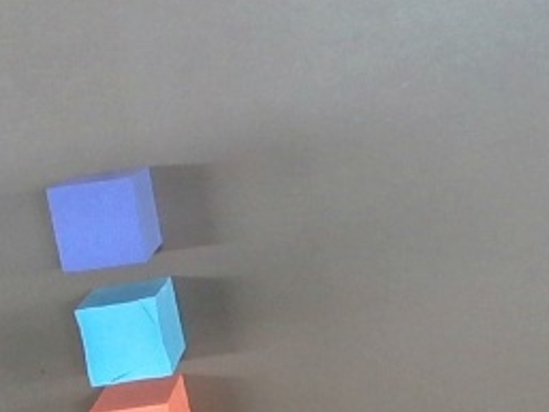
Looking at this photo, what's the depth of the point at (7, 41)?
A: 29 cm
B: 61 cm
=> B
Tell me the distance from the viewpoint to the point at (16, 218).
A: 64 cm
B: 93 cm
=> A
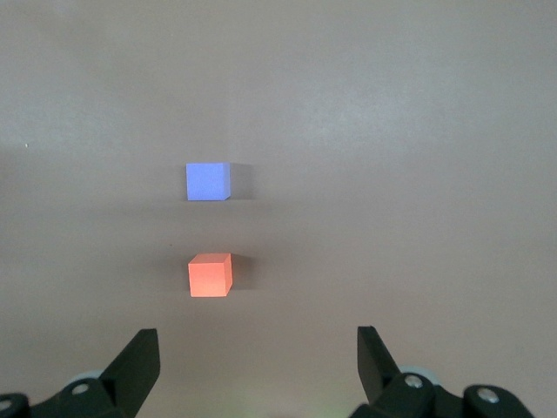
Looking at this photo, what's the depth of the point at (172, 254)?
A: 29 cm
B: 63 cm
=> B
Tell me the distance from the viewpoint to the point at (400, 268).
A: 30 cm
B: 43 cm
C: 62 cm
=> C
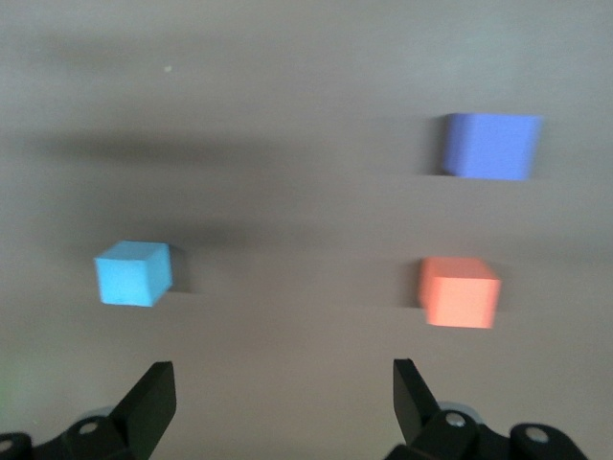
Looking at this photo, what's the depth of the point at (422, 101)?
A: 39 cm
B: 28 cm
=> A
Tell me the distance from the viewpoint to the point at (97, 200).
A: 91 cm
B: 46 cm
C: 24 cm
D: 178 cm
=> B
